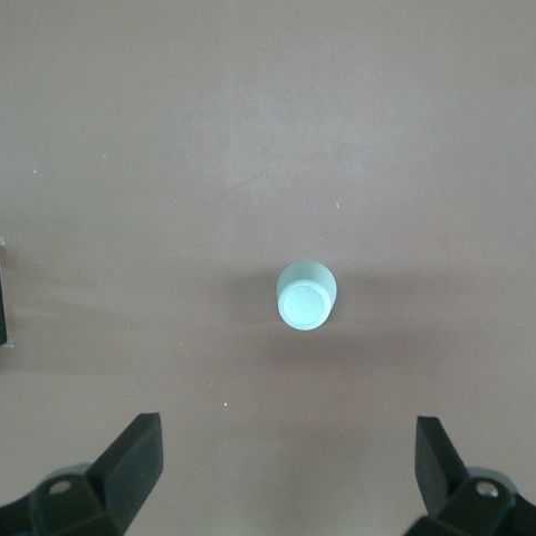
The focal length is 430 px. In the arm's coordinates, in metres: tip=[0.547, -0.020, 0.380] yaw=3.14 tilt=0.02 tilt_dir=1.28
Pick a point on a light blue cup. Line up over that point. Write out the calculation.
Light blue cup: pixel (305, 284)
Where the gripper would land: (310, 289)
Gap right in the image ≈ -0.005 m
Gap up in the image ≈ 0.006 m
Image right, in the arm's axes = (cos(yaw), sin(yaw)) = (cos(3.14), sin(3.14)) = (-1.000, 0.002)
Image up, in the arm's axes = (-sin(yaw), cos(yaw)) = (-0.002, -1.000)
Move = gap right × image right + gap up × image up = -0.005 × (-1.000, 0.002) + 0.006 × (-0.002, -1.000) = (0.005, -0.006) m
Target = tip + move = (0.547, -0.020) + (0.005, -0.006) = (0.552, -0.026) m
Length of the move = √(0.005² + (-0.006)²) = 0.008 m
Lined up to begin with (within 0.02 m)? 0.008 < 0.02, so yes
